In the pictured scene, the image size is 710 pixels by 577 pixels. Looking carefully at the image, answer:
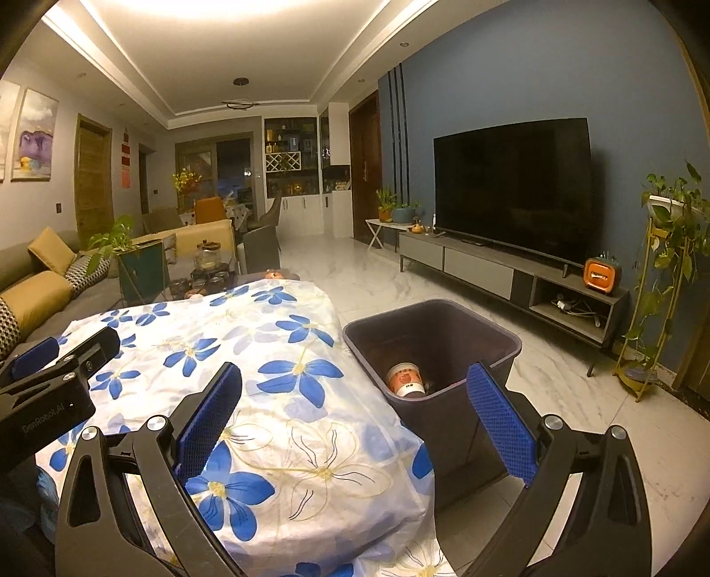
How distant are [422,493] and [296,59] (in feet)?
12.864

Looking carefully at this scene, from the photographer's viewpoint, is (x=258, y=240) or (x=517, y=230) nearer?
(x=517, y=230)

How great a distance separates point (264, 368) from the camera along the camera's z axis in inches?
12.80

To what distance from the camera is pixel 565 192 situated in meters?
1.106

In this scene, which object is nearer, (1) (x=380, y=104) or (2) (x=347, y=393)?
(2) (x=347, y=393)

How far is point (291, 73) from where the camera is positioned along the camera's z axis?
2869 mm

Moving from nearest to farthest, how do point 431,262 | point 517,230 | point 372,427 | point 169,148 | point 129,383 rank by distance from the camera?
point 372,427
point 129,383
point 517,230
point 431,262
point 169,148

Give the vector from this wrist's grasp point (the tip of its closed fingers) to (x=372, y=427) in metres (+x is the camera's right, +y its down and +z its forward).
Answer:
(0.017, 0.103, 0.129)

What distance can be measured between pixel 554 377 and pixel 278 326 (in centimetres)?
119.8

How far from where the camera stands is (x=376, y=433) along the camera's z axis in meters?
0.251

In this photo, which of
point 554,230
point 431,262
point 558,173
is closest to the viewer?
point 558,173

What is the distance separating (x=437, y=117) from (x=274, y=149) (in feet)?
11.204

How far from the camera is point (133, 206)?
3.032m

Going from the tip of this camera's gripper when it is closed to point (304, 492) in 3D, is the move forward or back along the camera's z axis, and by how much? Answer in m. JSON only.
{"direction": "forward", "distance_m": 0.068}

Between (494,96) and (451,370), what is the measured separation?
2.033 metres

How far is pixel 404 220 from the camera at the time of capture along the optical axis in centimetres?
269.7

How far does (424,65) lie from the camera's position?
6.611 ft

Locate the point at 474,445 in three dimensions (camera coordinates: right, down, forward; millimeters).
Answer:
(207, 266, 388)

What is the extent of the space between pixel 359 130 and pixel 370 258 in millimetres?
2289

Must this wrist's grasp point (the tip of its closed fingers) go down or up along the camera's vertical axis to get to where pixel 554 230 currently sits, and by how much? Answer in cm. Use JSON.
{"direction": "up", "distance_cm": 38.8}

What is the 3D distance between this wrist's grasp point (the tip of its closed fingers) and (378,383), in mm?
211

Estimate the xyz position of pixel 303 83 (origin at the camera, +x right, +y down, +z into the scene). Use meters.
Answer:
(-0.784, -3.193, 3.275)

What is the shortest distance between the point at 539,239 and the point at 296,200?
433.7 centimetres

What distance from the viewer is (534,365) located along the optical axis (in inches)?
41.83

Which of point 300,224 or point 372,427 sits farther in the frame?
point 300,224

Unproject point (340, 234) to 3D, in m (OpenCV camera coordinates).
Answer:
(-0.247, -0.982, 4.685)

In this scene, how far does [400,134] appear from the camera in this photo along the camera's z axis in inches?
109.44
